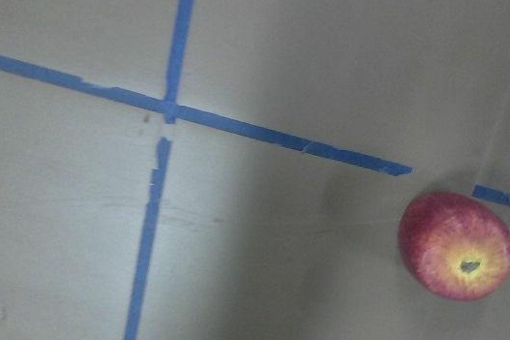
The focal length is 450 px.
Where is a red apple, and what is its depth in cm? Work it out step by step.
Location: (457, 247)
Edges: (412, 202), (496, 287)
Size in pixels = √((496 - 412)² + (287 - 202)²) = 120 px
Actual size ≈ 8.4 cm
Depth = focal length · actual size / size in pixels = 450 · 8.4 / 120 = 31.5 cm
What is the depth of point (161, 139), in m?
0.33
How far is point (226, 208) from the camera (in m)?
0.35
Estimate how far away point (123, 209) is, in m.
0.34
